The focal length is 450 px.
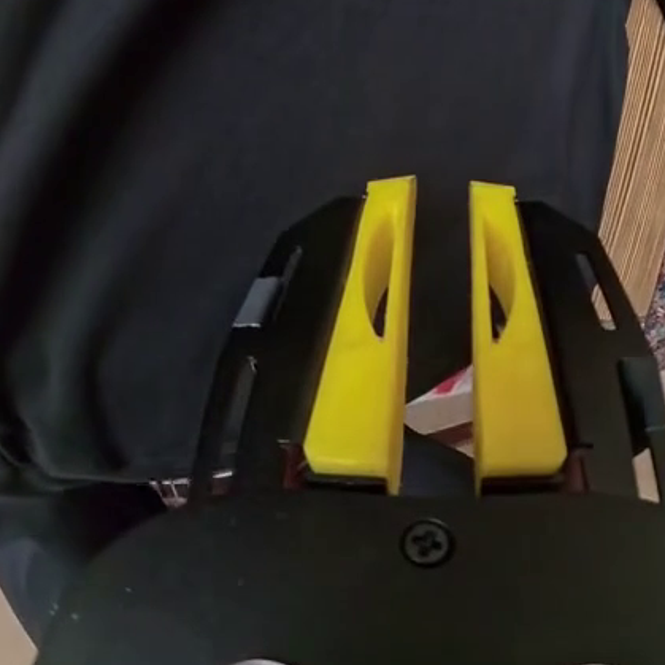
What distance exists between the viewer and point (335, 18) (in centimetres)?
15.9

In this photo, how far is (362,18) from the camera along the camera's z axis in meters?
0.163

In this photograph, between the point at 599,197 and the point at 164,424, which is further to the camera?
the point at 599,197

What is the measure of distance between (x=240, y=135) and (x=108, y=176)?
5.4cm

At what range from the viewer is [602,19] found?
228 mm

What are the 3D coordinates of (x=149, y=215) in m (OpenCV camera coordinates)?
(-0.071, -0.040, 0.165)

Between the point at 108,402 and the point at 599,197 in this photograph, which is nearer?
the point at 108,402

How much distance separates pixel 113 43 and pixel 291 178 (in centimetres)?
9.1

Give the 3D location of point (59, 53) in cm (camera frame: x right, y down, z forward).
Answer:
(-9.7, -8.1, 11.8)

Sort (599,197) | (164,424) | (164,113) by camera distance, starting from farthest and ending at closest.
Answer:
(599,197) → (164,424) → (164,113)

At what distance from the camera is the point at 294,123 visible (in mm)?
175

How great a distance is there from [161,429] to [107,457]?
0.029 metres

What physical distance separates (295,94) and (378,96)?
0.141 ft

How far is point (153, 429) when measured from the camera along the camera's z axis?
210 millimetres

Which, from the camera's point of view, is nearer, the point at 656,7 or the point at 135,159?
the point at 135,159

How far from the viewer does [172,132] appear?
15.3cm

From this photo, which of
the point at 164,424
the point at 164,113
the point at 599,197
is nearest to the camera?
the point at 164,113

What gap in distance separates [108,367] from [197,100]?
0.113 m

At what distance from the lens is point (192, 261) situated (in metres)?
0.183

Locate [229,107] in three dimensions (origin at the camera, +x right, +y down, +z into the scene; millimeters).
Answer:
(-44, -83, 159)

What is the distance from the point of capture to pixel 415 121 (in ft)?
0.661

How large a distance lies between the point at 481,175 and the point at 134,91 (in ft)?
0.617

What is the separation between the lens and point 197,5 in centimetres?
13.2
